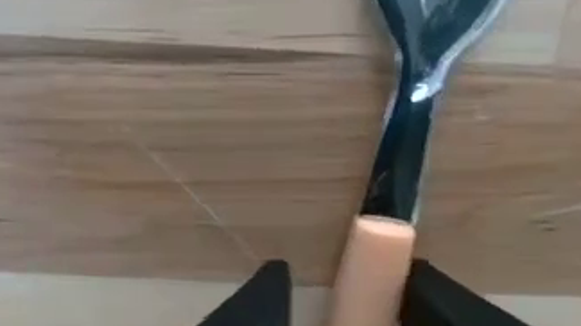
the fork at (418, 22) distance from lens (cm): 9.1
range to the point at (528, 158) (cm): 10.1
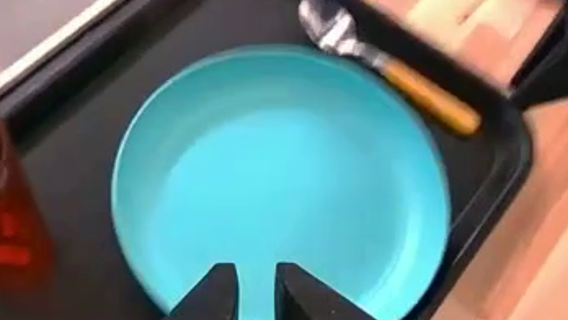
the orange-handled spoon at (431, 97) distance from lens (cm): 50.0
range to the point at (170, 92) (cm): 43.9
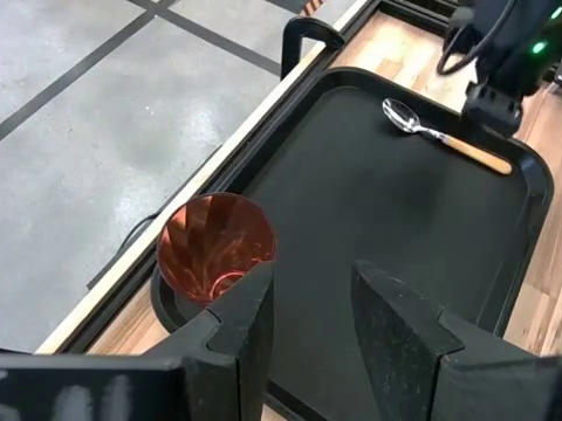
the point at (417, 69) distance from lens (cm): 60.6
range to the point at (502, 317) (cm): 40.1
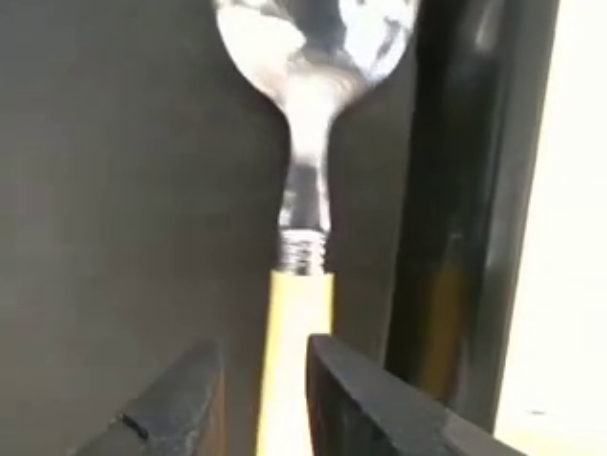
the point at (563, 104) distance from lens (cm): 15.1
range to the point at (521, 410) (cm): 16.3
